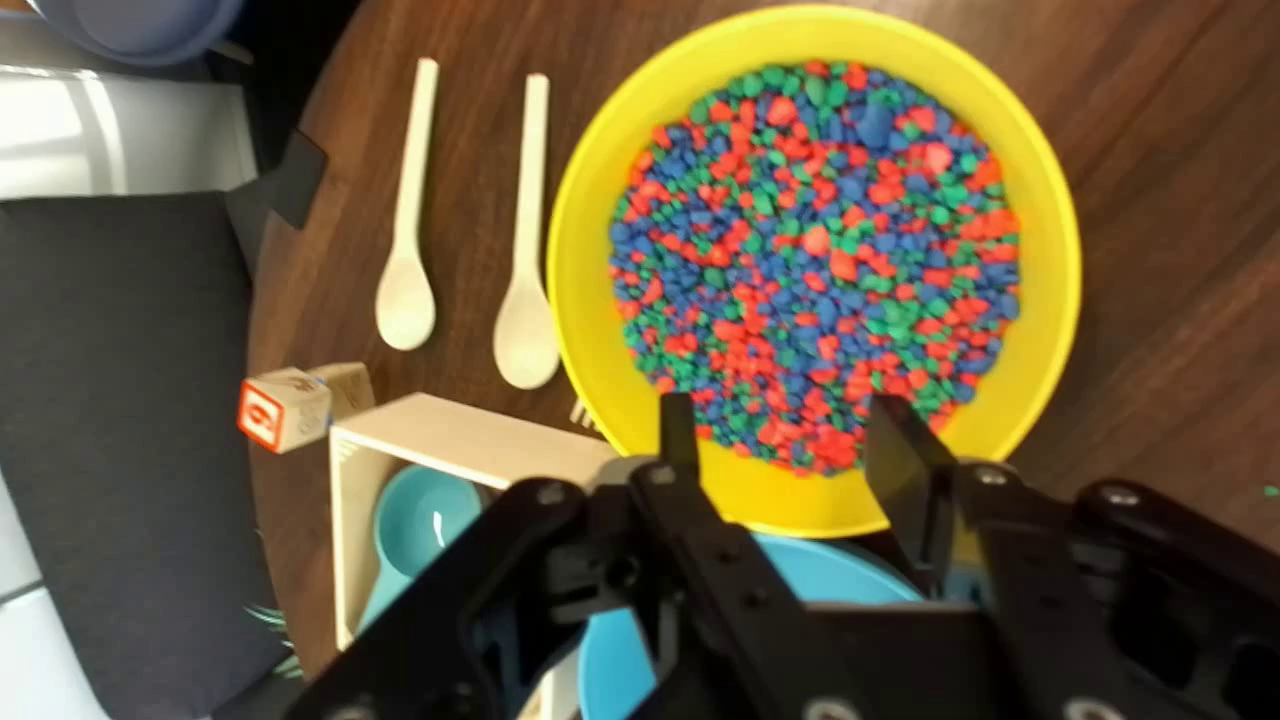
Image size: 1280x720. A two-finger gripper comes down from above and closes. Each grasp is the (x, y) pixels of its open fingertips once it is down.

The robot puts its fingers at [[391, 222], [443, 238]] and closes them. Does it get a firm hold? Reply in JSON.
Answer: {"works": true}

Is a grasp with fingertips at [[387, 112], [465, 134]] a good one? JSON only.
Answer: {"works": false, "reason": "slips"}

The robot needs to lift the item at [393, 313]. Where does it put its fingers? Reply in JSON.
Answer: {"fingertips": [[389, 224], [443, 242]]}

